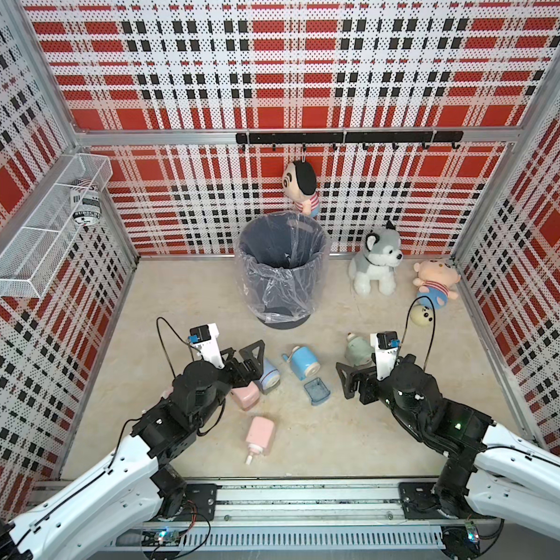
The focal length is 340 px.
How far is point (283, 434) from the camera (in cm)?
84.5
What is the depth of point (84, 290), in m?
0.988
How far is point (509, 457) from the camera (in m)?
0.497
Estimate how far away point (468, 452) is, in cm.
52.5
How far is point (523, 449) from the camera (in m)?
0.499
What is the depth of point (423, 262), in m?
1.121
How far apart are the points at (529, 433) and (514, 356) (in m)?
0.216
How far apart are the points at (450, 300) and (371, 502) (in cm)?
61.6
